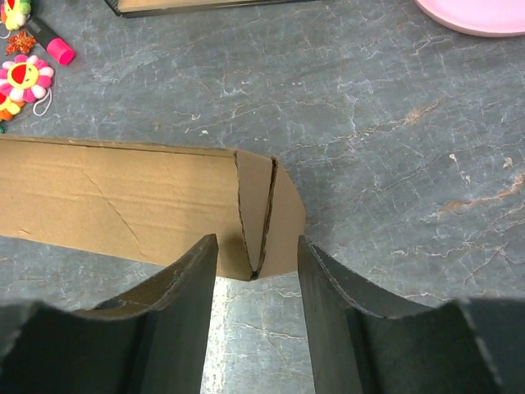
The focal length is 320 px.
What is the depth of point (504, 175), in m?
0.301
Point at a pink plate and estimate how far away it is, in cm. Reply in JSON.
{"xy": [486, 18], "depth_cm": 32.5}
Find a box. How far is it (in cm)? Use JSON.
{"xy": [128, 200], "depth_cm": 17.3}
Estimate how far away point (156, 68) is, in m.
0.413
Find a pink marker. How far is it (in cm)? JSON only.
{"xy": [47, 38], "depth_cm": 44.4}
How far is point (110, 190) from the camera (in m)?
0.177
